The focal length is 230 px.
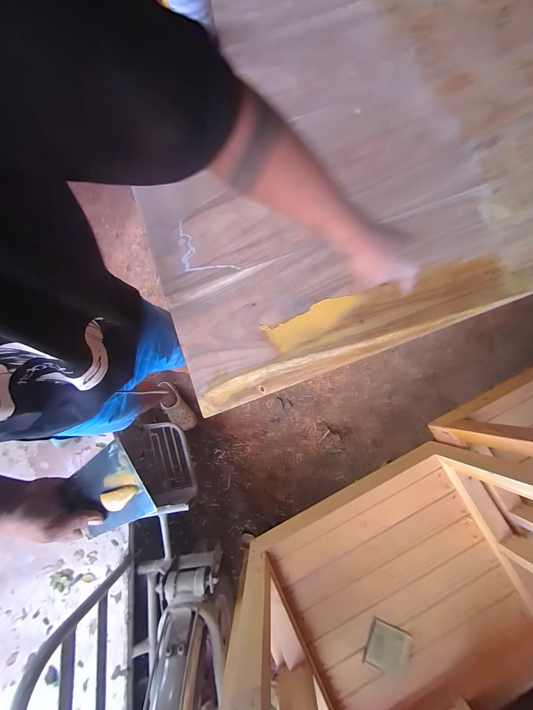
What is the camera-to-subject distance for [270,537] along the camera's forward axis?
798 mm

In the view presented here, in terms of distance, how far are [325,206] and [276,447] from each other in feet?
3.456

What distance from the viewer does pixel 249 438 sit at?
3.690 feet

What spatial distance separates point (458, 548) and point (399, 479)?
0.814 ft

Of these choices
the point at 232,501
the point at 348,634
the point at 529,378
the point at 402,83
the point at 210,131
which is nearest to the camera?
the point at 210,131

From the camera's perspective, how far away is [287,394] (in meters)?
1.156

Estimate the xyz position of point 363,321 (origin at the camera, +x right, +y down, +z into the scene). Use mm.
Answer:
(179, -62, 432)

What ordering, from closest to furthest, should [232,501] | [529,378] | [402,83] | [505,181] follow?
[505,181], [402,83], [529,378], [232,501]

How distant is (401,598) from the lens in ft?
2.295

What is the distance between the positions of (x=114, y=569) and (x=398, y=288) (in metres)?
1.109

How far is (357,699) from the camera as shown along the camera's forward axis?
638 millimetres

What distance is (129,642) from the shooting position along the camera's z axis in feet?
2.269

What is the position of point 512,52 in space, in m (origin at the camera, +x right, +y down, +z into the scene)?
(0.581, -0.716, 0.552)

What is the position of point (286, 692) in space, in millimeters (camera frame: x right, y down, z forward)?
(55, 912, 631)

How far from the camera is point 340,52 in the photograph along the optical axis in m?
0.571

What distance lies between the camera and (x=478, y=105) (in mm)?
525

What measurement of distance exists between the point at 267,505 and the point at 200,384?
91.4 centimetres

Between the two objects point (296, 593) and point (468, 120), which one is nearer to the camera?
point (468, 120)

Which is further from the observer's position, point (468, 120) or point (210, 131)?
point (468, 120)

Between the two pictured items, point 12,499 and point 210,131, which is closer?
point 210,131

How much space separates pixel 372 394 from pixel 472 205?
2.815 ft

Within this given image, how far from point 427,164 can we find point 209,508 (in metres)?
1.410

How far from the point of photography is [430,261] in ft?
1.483
